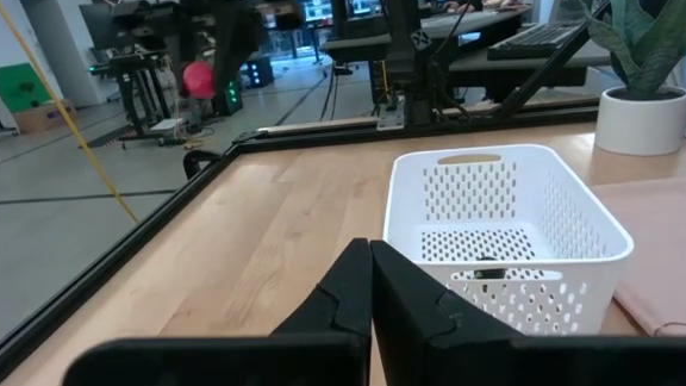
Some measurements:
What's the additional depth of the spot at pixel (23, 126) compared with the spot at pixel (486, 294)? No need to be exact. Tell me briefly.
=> The gap is 4437 mm.
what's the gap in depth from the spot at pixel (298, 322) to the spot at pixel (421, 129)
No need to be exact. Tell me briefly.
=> Approximately 621 mm.
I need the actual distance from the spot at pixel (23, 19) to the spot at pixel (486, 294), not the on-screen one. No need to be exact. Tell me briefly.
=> Roughly 5849 mm.
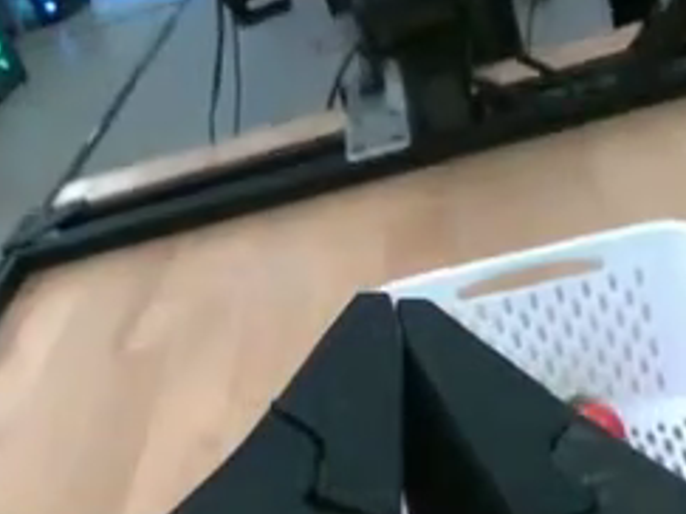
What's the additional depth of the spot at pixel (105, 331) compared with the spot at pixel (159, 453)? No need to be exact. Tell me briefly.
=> The gap is 125 mm.
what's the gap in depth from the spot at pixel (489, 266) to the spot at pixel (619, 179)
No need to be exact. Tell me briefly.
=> Approximately 196 mm.
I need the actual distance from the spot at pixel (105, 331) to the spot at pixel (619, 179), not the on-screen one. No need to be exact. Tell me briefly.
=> Roughly 344 mm.
